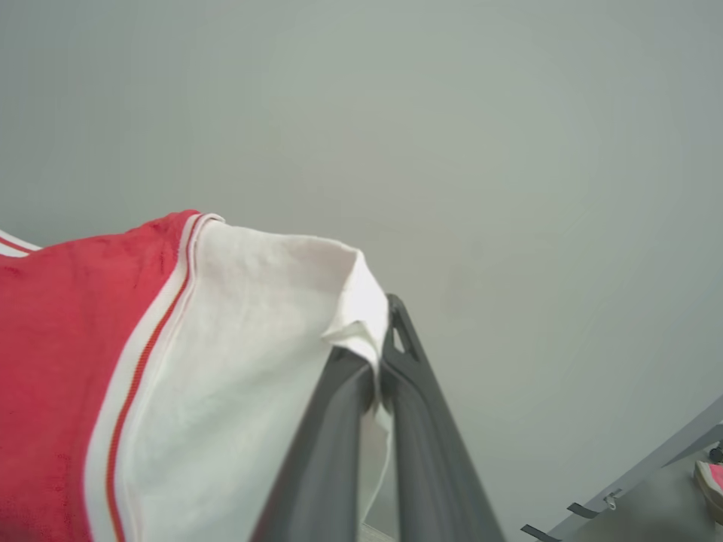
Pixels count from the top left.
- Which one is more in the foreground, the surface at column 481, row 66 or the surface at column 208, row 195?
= surface at column 481, row 66
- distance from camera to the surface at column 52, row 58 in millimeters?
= 480
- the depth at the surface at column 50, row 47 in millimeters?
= 474
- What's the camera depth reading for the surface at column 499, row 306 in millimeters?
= 451
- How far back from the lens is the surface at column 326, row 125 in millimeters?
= 423
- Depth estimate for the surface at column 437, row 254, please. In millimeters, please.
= 452
